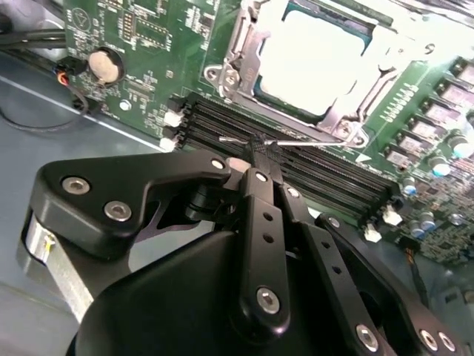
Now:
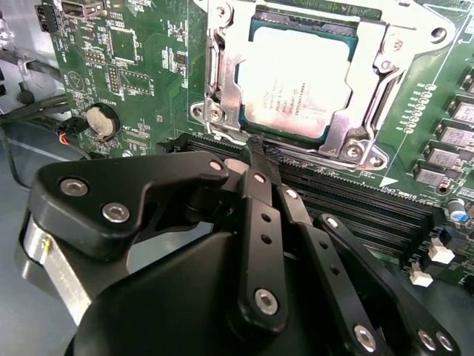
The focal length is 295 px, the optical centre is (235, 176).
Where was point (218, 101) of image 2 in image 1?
[237, 68]
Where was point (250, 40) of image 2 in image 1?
[282, 20]
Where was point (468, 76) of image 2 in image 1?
[441, 85]
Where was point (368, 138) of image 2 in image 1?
[358, 121]
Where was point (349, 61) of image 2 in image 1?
[361, 55]
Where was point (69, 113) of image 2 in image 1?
[58, 50]
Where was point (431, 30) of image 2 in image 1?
[426, 44]
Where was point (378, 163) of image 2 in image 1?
[360, 142]
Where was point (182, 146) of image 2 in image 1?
[192, 104]
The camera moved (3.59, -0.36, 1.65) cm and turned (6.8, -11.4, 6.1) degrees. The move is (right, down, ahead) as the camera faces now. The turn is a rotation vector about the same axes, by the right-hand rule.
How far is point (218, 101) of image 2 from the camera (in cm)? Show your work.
Same point in image 1: (237, 68)
Lens distortion: small
With the camera's turn undone = (237, 68) rotated by (-6.8, 11.4, -6.1) degrees = (286, 102)
Disparity in x = 286 − 218 = 68 px
Pixels from centre = 286 − 235 = 51 px
Depth = (focal length × move right − pixels from centre × move ahead) / disparity = (295 × 3.59 − 51 × 1.65) / 68 = (1059.05 − 84.15) / 68 = 974.9 / 68 = 14.3 cm
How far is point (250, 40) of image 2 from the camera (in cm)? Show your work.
Same point in image 1: (282, 20)
Lens distortion: small
With the camera's turn undone = (282, 20) rotated by (-6.8, 11.4, -6.1) degrees = (325, 49)
Disparity in x = 325 − 250 = 75 px
Pixels from centre = 325 − 235 = 90 px
Depth = (focal length × move right − pixels from centre × move ahead) / disparity = (295 × 3.59 − 90 × 1.65) / 75 = (1059.05 − 148.5) / 75 = 910.55 / 75 = 12.1 cm
